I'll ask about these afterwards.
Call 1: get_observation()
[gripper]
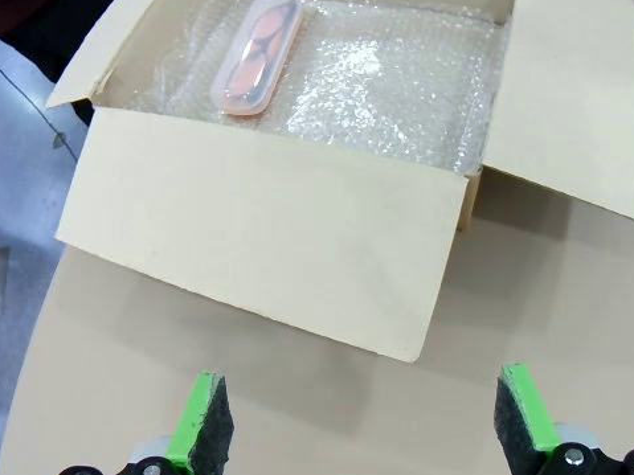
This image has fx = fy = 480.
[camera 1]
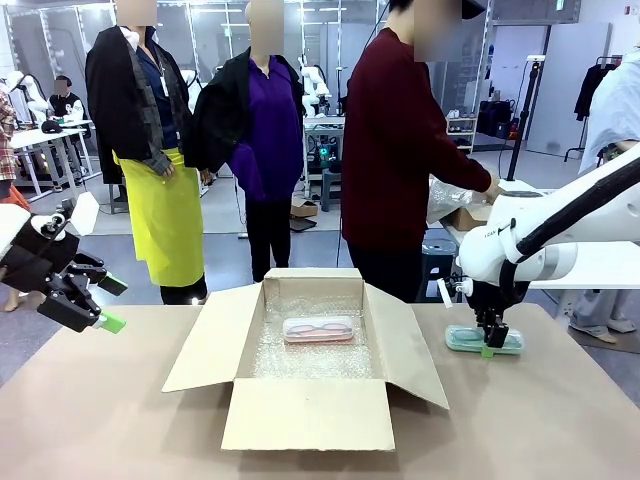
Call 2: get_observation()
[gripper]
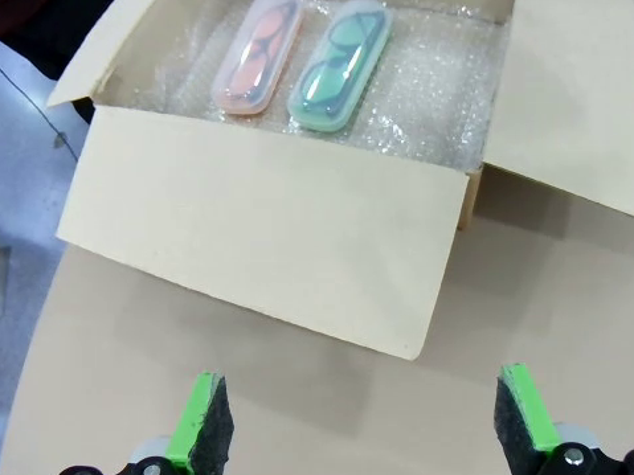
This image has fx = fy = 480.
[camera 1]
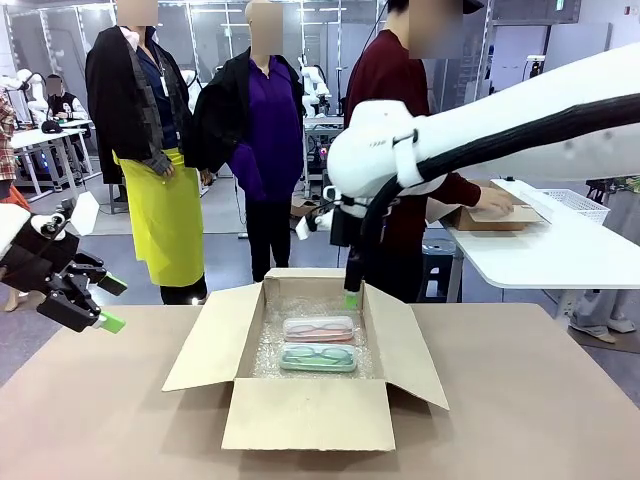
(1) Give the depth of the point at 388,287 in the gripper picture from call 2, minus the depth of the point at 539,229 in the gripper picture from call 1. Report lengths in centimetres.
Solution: -7.3
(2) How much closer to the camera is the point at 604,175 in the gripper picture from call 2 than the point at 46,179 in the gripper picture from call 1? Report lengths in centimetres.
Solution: 146.0
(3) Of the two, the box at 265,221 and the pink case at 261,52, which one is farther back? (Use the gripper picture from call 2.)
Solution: pink case
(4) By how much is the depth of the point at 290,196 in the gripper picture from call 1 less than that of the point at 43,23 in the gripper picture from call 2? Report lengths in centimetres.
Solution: 44.8
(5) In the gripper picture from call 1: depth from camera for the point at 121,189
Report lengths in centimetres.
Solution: 38.8
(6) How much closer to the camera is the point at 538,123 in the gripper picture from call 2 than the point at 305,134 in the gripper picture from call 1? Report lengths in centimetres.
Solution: 15.3
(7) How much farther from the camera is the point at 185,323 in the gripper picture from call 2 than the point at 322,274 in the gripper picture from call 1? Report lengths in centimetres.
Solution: 10.2
